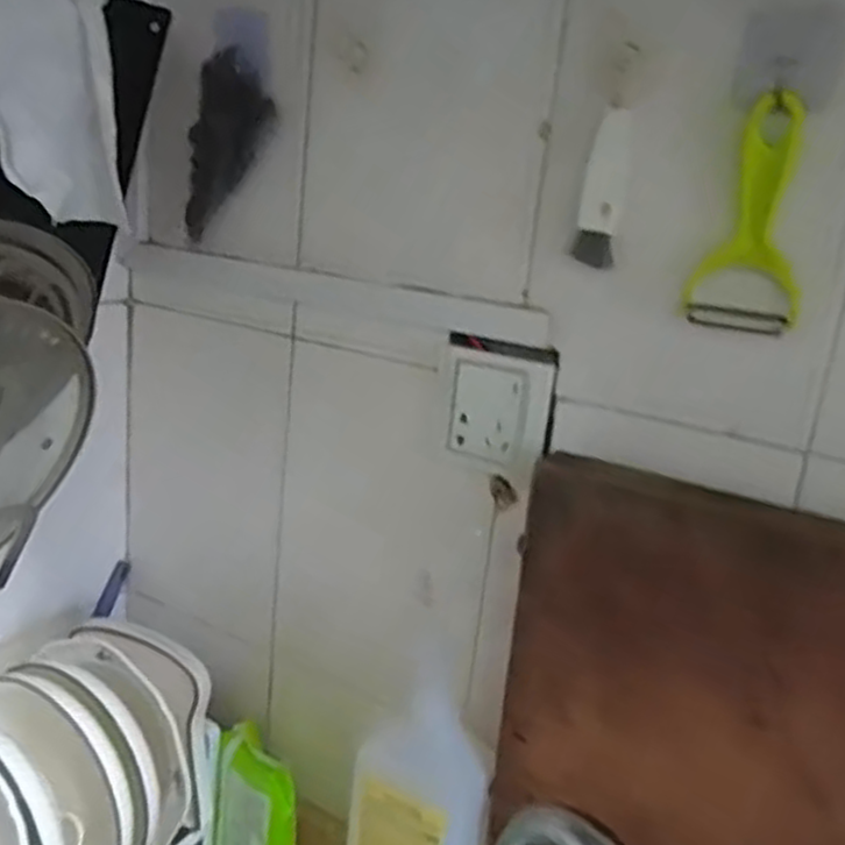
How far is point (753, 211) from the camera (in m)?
0.487
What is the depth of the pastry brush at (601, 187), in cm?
53.2
